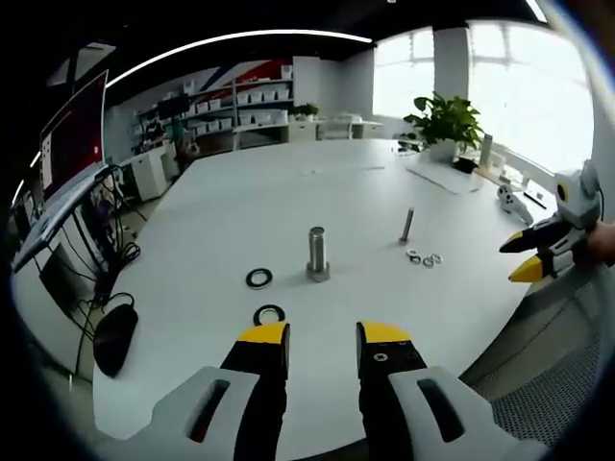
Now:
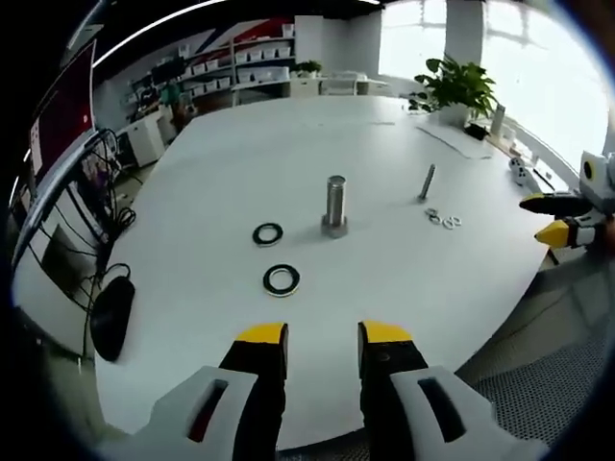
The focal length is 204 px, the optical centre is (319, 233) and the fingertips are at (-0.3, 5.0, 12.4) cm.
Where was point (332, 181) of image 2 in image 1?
[313, 232]
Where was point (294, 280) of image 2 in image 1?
[280, 318]
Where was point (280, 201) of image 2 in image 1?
[270, 248]
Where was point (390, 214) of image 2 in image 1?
[372, 258]
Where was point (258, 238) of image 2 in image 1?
[251, 282]
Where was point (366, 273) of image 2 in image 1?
[347, 312]
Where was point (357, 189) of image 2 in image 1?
[343, 235]
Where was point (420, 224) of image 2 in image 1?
[401, 265]
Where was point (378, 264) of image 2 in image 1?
[358, 304]
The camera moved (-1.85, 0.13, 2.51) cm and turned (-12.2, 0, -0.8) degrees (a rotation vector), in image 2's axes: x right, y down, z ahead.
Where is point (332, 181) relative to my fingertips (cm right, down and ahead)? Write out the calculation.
Same point in image 1: (313, 232)
Lens distortion: small
Without the rotation = (313, 232) rotated by (12.2, 0, 0.8) degrees = (313, 188)
Disparity in x = 313 - 332 = -19 px
Pixels from centre = 313 - 319 = -6 px
Depth = (focal length × move right - pixels from centre × move ahead) / disparity = (204 × (-1.85) - (-6) × 2.51) / (-19) = (-377.4 - (-15.06)) / (-19) = -362.34 / (-19) = 19.1 cm
Right of the camera = (x - centre x) × depth / focal length = (332 - 319) × 19.1 / 204 = 1.2 cm
Down from the camera = (y - centre y) × depth / focal length = (181 - 233) × 19.1 / 204 = -4.9 cm
Offset = (right, down, depth) - fingertips = (1.2, -4.9, 19.1) - (-0.3, 5.0, 12.4) = (1.5, -9.9, 6.7) cm
Between the fingers? no
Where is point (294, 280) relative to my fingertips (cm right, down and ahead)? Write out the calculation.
Same point in image 1: (280, 318)
Lens distortion: too large to triangulate
Estimated depth ≈ 19.3 cm
Right of the camera = (x - centre x) × depth / focal length = (294 - 319) × 19.3 / 204 = -2.4 cm
Down from the camera = (y - centre y) × depth / focal length = (280 - 233) × 19.3 / 204 = 4.4 cm
Offset = (right, down, depth) - fingertips = (-2.4, 4.4, 19.3) - (-0.3, 5.0, 12.4) = (-2.1, -0.6, 6.9) cm
Between the fingers? no
